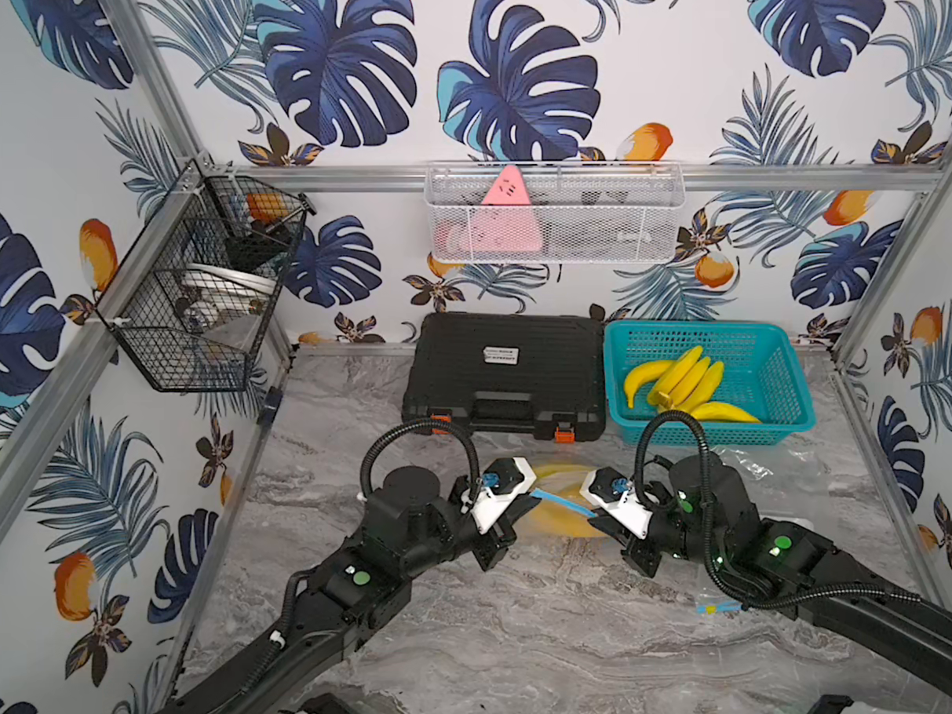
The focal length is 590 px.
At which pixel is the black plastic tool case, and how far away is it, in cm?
(494, 374), 110.0 cm
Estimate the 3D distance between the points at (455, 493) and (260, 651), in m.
0.27
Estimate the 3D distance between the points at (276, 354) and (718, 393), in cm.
91.6
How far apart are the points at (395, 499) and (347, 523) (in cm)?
46.7
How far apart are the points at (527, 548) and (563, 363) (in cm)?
36.5
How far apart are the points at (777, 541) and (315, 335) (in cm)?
105.0
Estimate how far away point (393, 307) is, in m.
1.22
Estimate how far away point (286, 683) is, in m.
0.49
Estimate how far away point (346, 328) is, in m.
1.26
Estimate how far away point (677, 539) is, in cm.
64.9
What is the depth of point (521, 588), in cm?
91.6
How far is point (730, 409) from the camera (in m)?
1.05
